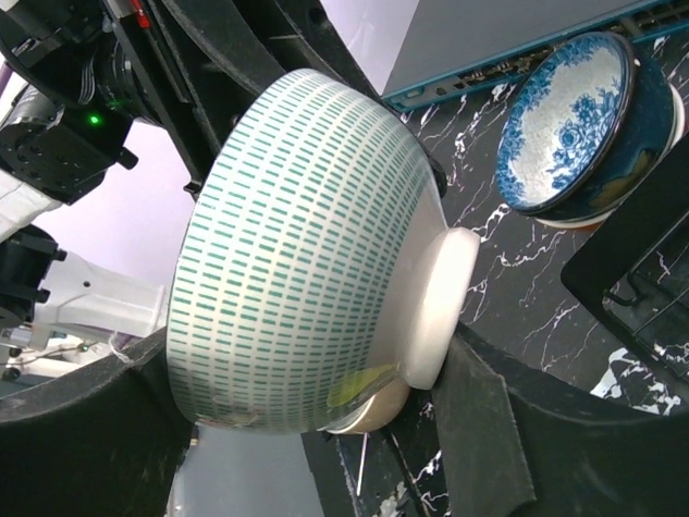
1. What distance is the green dashed bowl at column 292, row 248 from the camera at?
A. 0.141 m
B. 0.097 m
C. 0.204 m
D. 0.067 m
B
2. Tell me the distance from the viewpoint to the blue-and-white bowl at column 565, row 118.
A. 0.245 m
B. 0.355 m
C. 0.740 m
D. 0.512 m
B
3. What's the depth to pixel column 322, row 325?
A. 0.050 m
B. 0.419 m
C. 0.206 m
D. 0.101 m
D
4. Which of these is closer to the viewer: pixel column 20, row 420 or pixel column 70, row 134?
A. pixel column 70, row 134
B. pixel column 20, row 420
B
